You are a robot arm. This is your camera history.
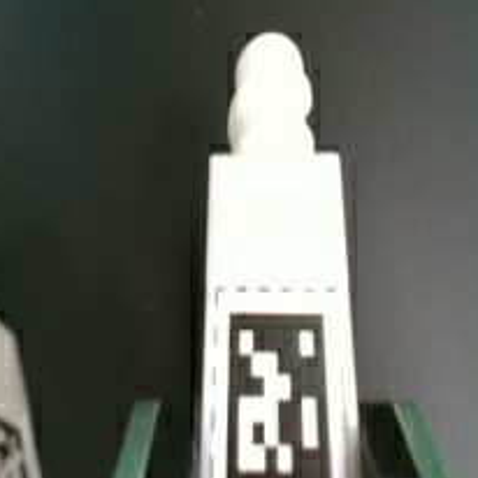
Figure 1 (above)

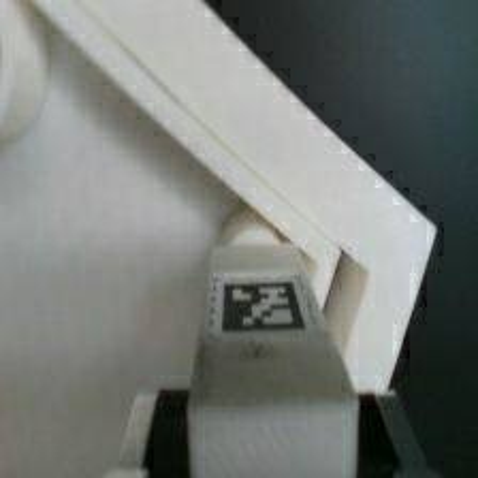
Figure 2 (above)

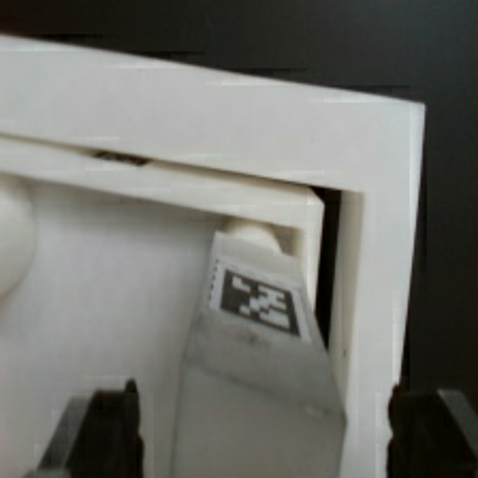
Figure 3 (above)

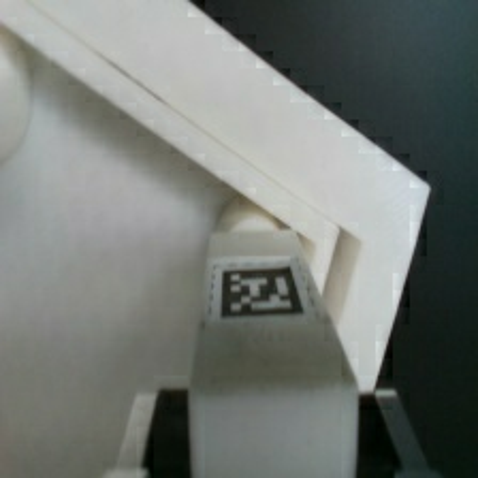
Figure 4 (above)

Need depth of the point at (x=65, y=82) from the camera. 14.0 centimetres
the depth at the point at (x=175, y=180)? 14.8 centimetres
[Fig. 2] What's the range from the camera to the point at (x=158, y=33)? 11.7 centimetres
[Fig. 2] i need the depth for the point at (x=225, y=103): 12.1 centimetres
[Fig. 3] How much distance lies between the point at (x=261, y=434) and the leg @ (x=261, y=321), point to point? 2.0 centimetres
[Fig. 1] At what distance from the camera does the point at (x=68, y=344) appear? 13.3 centimetres
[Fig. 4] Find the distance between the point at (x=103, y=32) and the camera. 11.4 centimetres
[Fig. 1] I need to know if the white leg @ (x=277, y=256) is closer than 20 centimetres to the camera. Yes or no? yes
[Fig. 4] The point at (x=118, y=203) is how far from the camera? 14.8 centimetres
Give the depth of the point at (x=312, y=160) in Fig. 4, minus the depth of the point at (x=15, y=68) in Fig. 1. -4.2 centimetres
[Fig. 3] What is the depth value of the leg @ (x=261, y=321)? 8.3 centimetres
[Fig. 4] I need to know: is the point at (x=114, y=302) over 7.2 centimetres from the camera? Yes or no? yes
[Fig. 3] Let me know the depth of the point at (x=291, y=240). 13.7 centimetres
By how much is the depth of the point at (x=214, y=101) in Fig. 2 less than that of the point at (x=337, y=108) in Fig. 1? 3.4 centimetres
